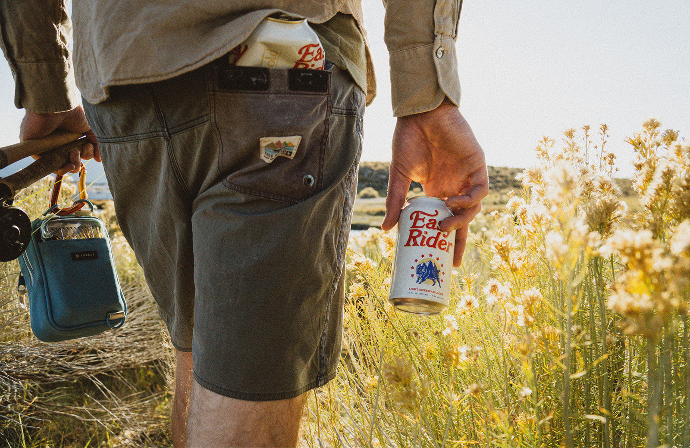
How much distance separates the camera from the teal fishing pouch at x=71, y=278? Report lengths in inches. Answer in a sentence.
Answer:
Its depth is about 27.4 inches.
Distance of the beer can at x=423, y=258 from the lens? Report lengths in inches. Answer in a sentence.
Answer:
I'd estimate 23.5 inches.
What is the depth value of the surface at x=139, y=150? Report lengths in inches. Answer in a sentence.
Answer:
It's 20.7 inches away.
30 inches — is the surface at x=243, y=334 closer than that to the camera?
Answer:
Yep
In three-dimensional space, how far apart are the beer can at x=423, y=258 and the teal fishing pouch at x=71, y=278? Report lengths in inches. Tell me briefly.
Answer:
Estimated: 17.6 inches.
